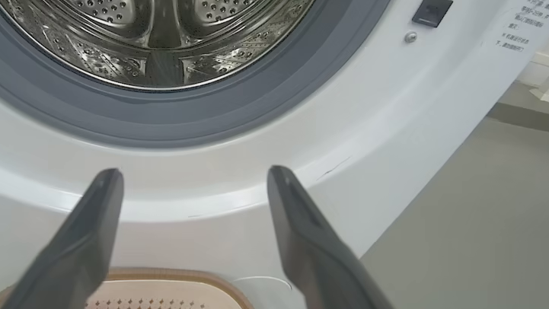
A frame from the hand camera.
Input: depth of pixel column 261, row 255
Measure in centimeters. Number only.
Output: 42.0
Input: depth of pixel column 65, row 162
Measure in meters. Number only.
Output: 0.307
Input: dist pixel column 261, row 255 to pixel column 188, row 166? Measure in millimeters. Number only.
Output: 143
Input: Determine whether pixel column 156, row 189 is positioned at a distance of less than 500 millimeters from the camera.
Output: Yes.
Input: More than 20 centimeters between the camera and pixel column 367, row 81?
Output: Yes.
